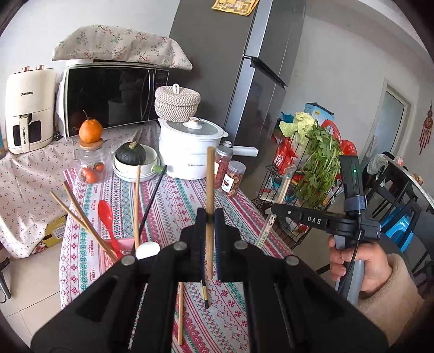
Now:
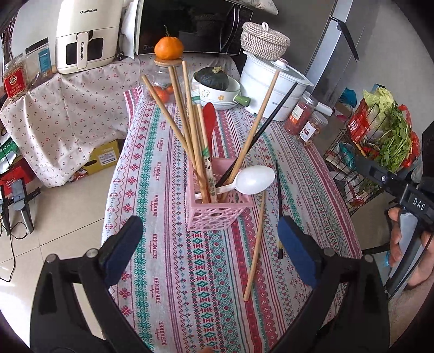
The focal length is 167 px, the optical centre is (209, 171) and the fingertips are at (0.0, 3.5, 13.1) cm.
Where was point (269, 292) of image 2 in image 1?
[203, 336]
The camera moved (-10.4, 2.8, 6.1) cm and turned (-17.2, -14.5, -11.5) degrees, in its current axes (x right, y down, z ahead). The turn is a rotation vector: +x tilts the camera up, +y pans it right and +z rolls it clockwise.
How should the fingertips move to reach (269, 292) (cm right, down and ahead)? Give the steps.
Same point in image 1: (203, 336)
Lens distortion: too large to triangulate
Estimated depth ~ 20.8 cm
Right of the camera ~ 9.9 cm
Down from the camera ~ 19.9 cm
Offset = (right, down, depth) - fingertips = (9.9, 19.9, 20.8) - (0.0, 3.5, 13.1) = (9.9, 16.4, 7.7) cm
Between the fingers? no
